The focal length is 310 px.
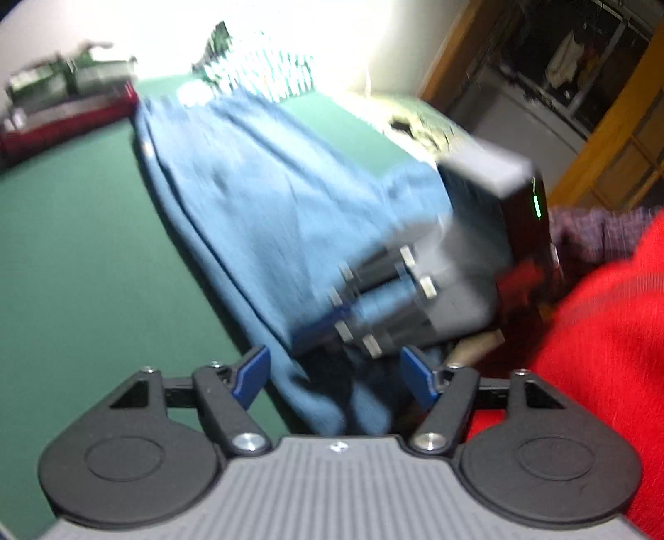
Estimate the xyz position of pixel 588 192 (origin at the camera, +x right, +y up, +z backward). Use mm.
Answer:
(1154, 386, -1071)

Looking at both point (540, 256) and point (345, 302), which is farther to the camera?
point (345, 302)

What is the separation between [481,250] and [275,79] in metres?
0.595

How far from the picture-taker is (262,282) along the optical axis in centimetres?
26.7

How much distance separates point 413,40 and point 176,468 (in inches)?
56.52

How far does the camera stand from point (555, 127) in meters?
1.882

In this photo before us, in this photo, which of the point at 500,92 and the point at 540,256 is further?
the point at 500,92

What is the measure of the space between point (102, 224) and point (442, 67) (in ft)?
5.148

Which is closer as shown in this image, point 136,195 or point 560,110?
point 136,195

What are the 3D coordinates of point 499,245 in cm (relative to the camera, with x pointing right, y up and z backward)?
(9.9, 1.8, -17.7)

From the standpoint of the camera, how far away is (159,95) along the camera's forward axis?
1.502ft

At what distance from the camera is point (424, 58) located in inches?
45.23

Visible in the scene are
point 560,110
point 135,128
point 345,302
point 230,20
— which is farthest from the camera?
point 560,110

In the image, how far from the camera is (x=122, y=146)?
0.344 m

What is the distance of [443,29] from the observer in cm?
103.8

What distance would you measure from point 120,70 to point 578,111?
9.419ft

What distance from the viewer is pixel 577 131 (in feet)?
5.814

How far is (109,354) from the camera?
0.198 meters

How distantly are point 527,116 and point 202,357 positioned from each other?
2810 millimetres

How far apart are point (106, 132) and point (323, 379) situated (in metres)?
0.496

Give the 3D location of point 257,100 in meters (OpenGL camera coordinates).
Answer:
(-0.150, 0.311, -0.474)

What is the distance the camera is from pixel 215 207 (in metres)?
0.301

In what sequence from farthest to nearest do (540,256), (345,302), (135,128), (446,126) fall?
1. (446,126)
2. (135,128)
3. (345,302)
4. (540,256)
